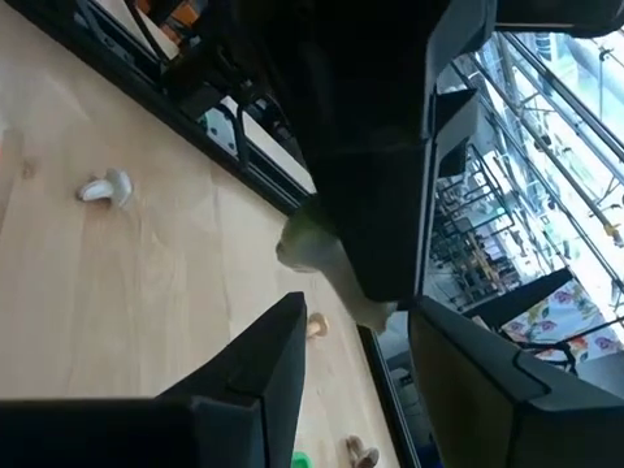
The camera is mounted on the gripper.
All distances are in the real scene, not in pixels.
Going straight from point <47, 433> to point <128, 259> covers 29.1 cm.
Depth comparison of point <326, 303> and point <128, 259>: the farther is point <326, 303>.
Measured point to point, point <568, 189> and point <598, 215> are 39.9 cm apart.
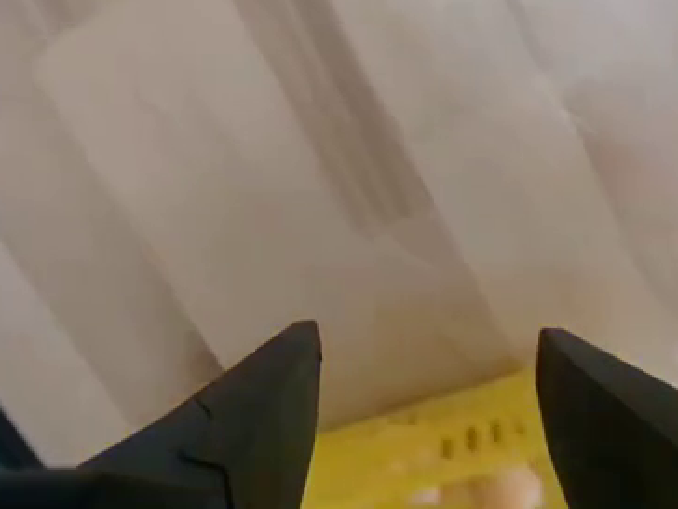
Going straight from point <2, 49> to point <302, 140> covers 9.8 cm.
Depth comparison of point <30, 316> and point <248, 166>: the farther is point <30, 316>.
Measured point to point, point <88, 390> and point <30, 316> are 3.3 cm apart.
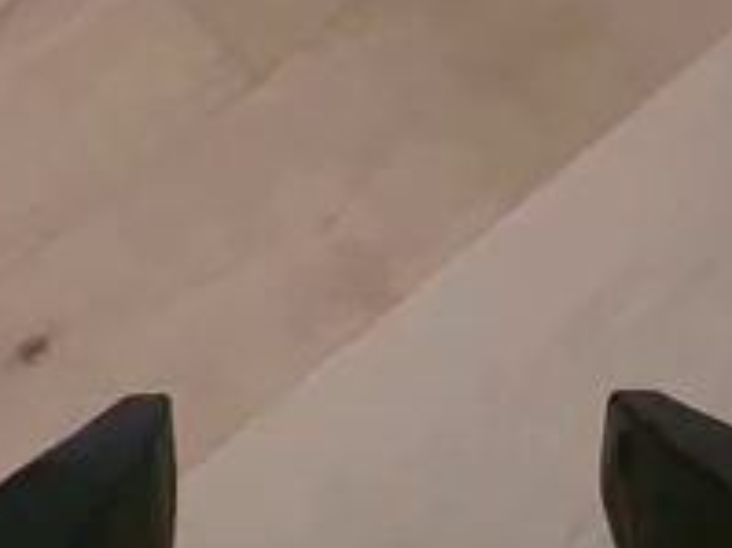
Going straight from point <90, 145> to point <527, 318> covers 8.1 cm.
Measured point to point, point <601, 347> and point <251, 5> are 8.7 cm apart.
